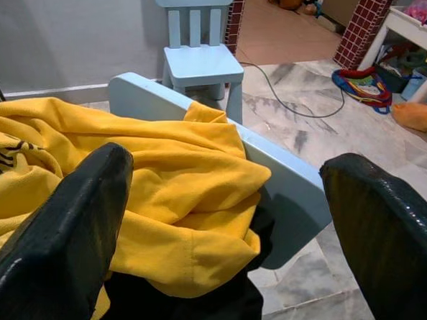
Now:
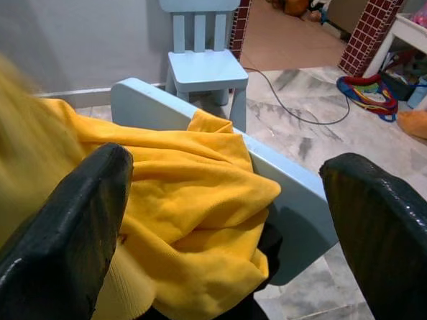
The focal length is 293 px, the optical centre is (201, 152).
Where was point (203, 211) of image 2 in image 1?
[198, 196]
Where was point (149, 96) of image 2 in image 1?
[147, 89]
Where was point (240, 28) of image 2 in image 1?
[235, 22]
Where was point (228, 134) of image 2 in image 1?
[222, 123]
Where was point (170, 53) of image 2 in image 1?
[165, 48]
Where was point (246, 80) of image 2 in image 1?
[242, 74]
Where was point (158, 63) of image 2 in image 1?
[154, 59]
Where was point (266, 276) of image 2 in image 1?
[257, 252]
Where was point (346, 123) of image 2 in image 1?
[340, 115]
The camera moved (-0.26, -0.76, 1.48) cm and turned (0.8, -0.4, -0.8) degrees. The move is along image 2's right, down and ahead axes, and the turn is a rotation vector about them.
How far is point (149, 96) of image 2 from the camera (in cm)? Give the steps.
Match in image 1: (147, 89)
Lens distortion: small
With the camera's turn undone = (147, 89) rotated by (-0.8, 0.4, 0.8) degrees = (150, 93)
Disparity in y = 93 − 96 = -3 px, too small to triangulate
Depth by eye ≈ 39.7 cm
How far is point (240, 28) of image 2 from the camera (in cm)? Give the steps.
Match in image 1: (235, 22)
Lens distortion: small
With the camera's turn undone = (235, 22) rotated by (-0.8, 0.4, 0.8) degrees = (239, 27)
Disparity in x = 239 − 240 = -1 px, too small to triangulate
Depth by eye ≈ 128.6 cm
